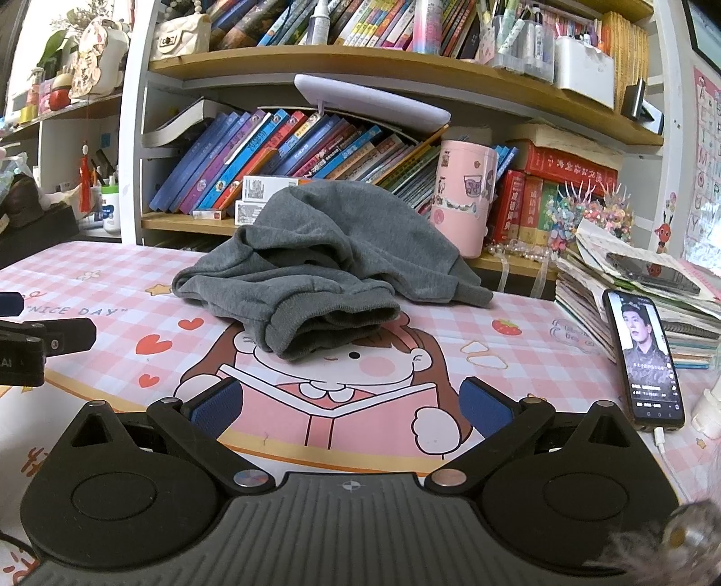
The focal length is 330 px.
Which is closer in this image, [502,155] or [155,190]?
[502,155]

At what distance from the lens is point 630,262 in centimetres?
32.4

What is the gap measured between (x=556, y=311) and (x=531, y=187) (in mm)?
254

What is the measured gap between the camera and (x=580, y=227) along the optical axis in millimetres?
446

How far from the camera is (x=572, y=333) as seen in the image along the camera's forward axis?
1.160 feet

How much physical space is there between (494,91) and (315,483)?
583mm

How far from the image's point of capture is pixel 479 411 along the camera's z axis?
0.371 feet

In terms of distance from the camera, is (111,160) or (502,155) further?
(111,160)

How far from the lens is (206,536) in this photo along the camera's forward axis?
3.9 centimetres

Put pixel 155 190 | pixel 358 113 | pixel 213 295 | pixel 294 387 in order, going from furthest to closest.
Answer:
pixel 155 190
pixel 358 113
pixel 213 295
pixel 294 387

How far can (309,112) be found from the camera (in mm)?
489

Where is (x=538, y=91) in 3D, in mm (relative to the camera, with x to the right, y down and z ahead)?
(280, -308, 365)

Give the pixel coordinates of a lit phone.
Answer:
(643,356)

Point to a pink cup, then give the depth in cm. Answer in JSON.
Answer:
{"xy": [464, 203], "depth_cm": 42.2}

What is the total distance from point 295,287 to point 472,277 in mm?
280

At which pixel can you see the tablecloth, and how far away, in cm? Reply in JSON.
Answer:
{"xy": [517, 361], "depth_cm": 28.6}

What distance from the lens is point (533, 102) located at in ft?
1.38

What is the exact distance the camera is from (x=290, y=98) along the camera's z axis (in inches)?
21.35

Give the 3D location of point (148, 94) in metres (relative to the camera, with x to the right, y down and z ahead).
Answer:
(-0.362, -0.375, 0.447)

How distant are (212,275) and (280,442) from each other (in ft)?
0.66
